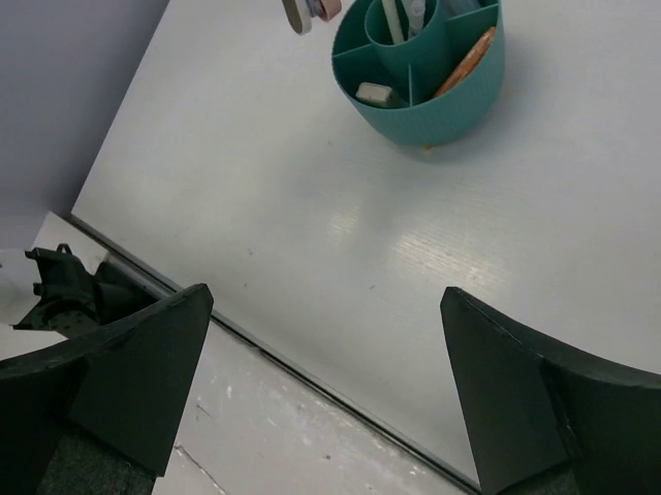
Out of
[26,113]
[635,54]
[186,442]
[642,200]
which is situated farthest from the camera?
[26,113]

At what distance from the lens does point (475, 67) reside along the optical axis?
30.9 centimetres

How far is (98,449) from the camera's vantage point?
0.083 metres

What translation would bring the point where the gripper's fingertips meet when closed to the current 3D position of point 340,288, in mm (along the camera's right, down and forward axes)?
(7, 27, 276)

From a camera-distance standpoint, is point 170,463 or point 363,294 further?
point 170,463

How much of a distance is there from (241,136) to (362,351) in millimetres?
322

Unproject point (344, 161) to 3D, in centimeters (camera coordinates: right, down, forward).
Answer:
(0.5, -9.4, 45.7)

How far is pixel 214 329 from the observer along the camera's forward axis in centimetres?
48.0

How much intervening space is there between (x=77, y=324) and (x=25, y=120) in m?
0.379

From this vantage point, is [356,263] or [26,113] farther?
[26,113]

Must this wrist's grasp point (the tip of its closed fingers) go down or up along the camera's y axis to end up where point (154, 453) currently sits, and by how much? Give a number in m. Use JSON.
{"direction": "down", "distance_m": 0.037}

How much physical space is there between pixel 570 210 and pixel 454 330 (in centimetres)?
27.2

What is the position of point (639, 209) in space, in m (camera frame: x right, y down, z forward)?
(0.242, -0.028, 0.323)

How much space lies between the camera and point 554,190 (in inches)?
13.94

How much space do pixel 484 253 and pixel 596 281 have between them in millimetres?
90

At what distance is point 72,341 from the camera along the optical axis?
92 mm

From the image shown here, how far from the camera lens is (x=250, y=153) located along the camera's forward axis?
1.714 feet

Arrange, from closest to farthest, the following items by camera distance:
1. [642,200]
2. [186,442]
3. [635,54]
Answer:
[642,200]
[635,54]
[186,442]

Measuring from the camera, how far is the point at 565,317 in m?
0.330

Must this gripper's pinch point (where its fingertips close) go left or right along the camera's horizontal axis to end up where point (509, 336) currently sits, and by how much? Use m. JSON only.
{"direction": "right", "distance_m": 0.046}

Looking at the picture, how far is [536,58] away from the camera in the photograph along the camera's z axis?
386mm

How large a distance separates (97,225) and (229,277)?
0.972 feet

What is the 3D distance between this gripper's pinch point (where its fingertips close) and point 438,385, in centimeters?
25.7

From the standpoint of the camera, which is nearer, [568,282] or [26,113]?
[568,282]

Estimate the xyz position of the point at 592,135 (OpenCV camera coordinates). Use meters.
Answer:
(0.220, -0.095, 0.350)

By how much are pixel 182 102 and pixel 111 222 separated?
215mm

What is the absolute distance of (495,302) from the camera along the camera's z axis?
35.6cm
